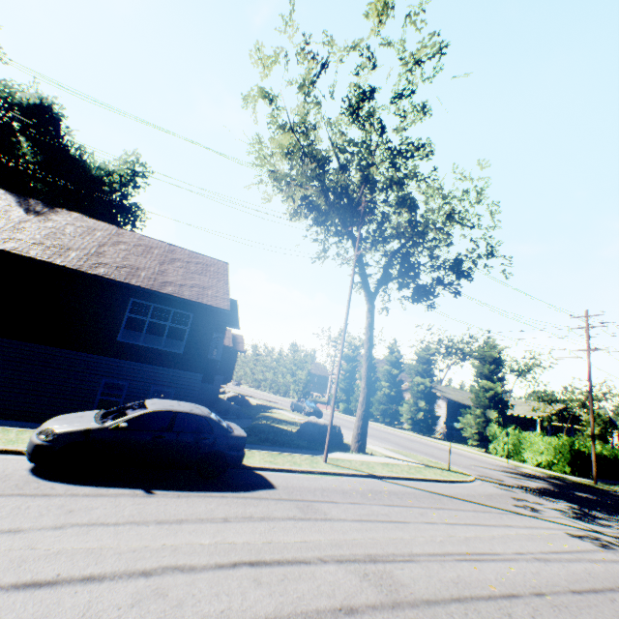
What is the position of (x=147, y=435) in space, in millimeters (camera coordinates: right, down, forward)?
(-3909, 3046, 7469)

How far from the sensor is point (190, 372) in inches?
603

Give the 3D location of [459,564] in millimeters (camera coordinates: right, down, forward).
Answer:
(2872, 4867, 5910)

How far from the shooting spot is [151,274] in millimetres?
16141

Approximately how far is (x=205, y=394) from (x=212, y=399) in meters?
1.00

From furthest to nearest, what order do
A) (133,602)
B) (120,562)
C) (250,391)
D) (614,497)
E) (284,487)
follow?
(250,391) → (614,497) → (284,487) → (120,562) → (133,602)

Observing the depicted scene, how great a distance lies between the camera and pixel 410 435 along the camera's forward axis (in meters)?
31.5

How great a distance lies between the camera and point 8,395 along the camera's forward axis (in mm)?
12289

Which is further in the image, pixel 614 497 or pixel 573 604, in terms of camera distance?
pixel 614 497

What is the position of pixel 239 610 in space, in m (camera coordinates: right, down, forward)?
(-0.84, 3.60, 3.70)

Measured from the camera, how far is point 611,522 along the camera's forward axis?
1123 cm

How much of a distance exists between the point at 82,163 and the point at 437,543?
42.4 metres

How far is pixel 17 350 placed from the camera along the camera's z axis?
12617 millimetres

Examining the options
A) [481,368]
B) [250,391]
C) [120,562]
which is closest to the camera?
[120,562]

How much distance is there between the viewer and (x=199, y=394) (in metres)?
33.8

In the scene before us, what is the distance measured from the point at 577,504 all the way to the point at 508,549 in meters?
9.89

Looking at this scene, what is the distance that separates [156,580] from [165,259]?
1708 centimetres

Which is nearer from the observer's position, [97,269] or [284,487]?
[284,487]

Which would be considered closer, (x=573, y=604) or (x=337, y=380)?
(x=573, y=604)

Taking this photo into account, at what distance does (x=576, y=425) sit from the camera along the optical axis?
41250 mm

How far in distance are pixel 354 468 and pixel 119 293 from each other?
42.4 feet

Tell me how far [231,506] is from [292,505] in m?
1.50

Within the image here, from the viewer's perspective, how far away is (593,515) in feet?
39.0
